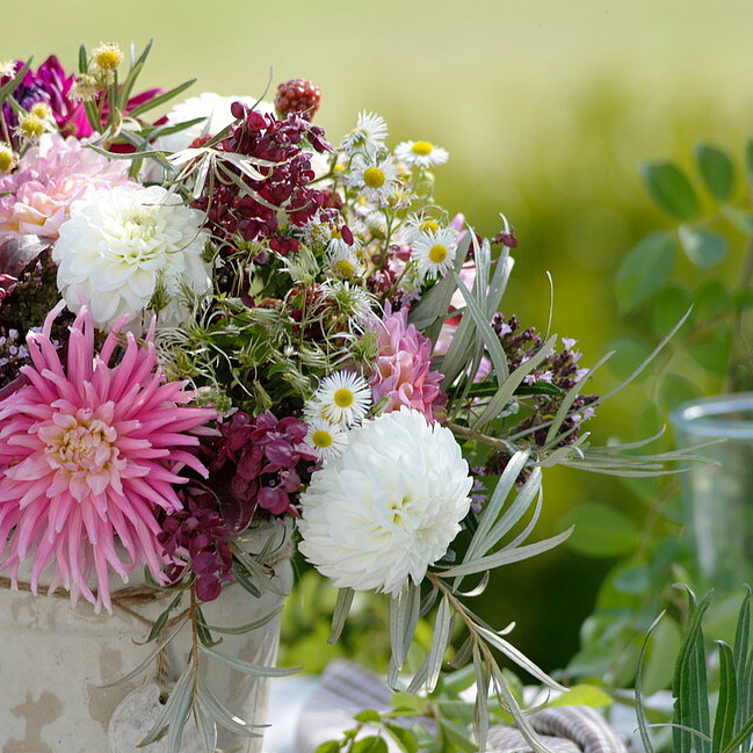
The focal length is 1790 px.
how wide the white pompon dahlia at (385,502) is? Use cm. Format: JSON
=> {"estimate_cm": 6.7}
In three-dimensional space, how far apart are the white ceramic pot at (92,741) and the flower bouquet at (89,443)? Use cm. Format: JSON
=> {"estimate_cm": 14.4}
